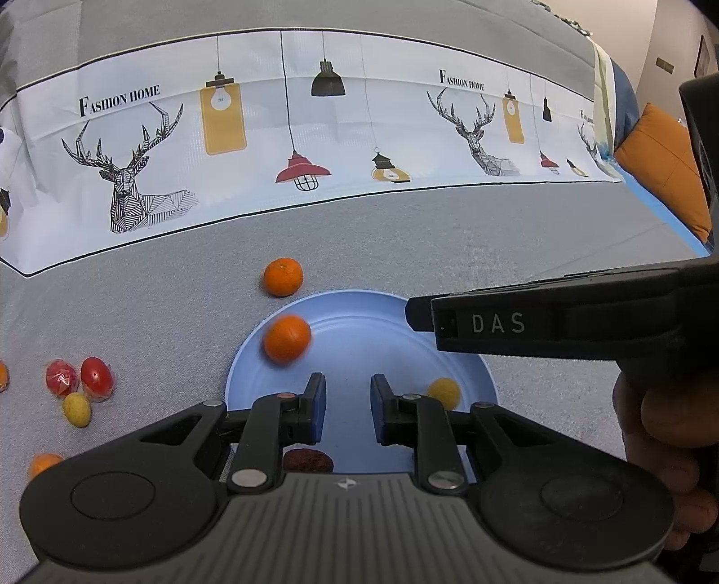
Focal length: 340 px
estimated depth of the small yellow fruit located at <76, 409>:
18.1 centimeters
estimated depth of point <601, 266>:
42.2 centimeters
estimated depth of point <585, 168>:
74.8 centimeters
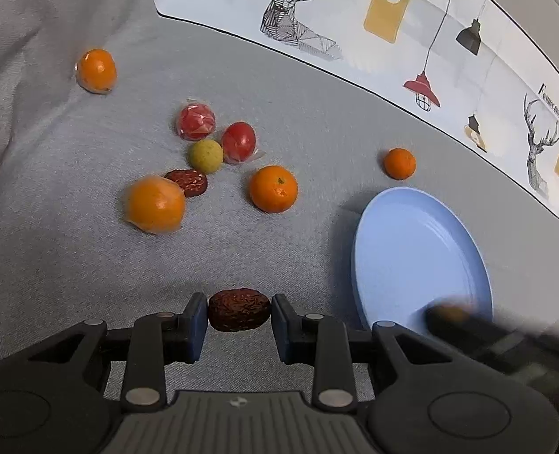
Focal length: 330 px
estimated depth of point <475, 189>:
43.3 centimeters
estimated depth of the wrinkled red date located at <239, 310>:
13.3 centimeters
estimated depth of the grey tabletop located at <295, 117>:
33.4 centimeters
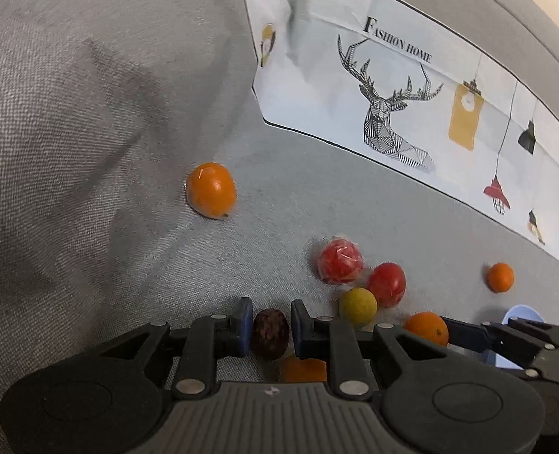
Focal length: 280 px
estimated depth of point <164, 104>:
13.2 centimeters
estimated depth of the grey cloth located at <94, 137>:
9.1 centimeters
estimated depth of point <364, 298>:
17.5 centimeters
